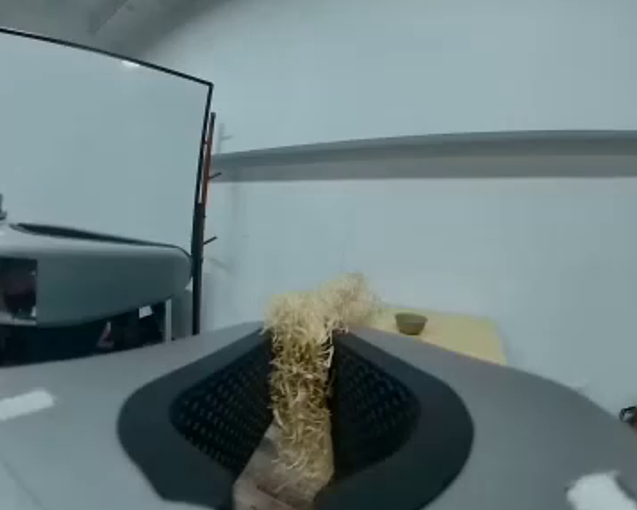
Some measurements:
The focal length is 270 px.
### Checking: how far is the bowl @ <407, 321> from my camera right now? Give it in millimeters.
886

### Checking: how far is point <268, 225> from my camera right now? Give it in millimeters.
1492

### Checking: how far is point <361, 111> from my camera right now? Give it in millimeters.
1057

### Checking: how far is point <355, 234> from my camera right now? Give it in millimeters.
1277

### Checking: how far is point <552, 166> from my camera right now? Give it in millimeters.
873

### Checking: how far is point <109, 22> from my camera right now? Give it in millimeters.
1727

